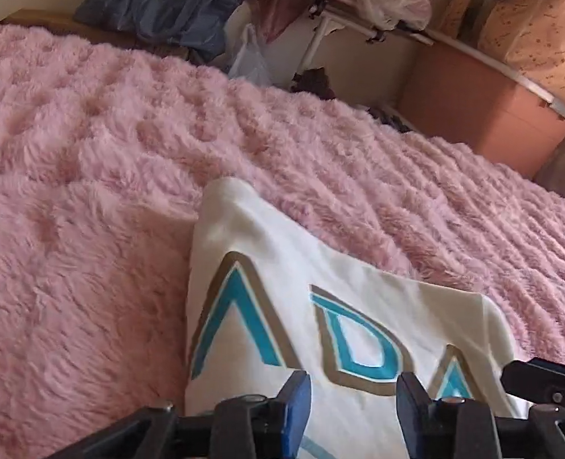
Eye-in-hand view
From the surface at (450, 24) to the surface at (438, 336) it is 1381 mm.
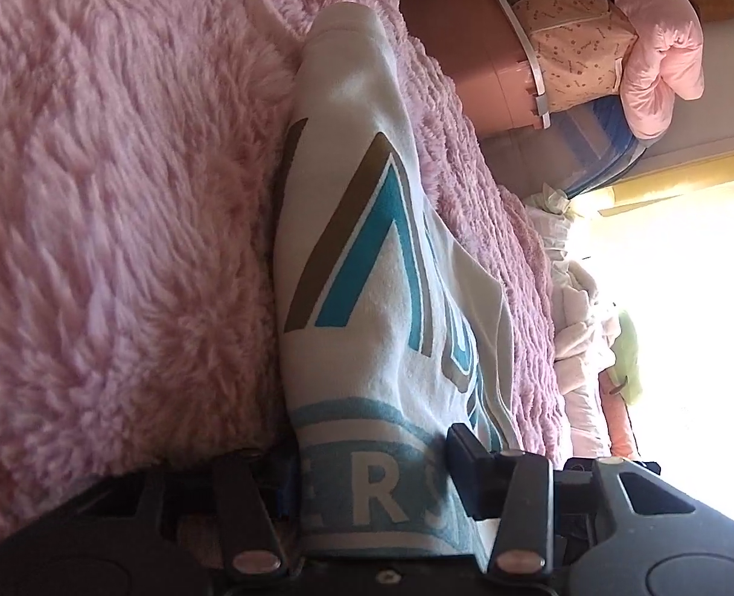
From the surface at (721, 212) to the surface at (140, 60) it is 1874 mm.
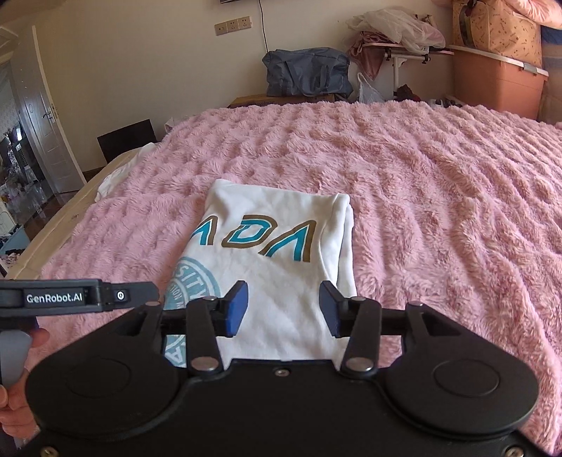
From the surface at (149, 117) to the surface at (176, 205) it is 1836 mm.
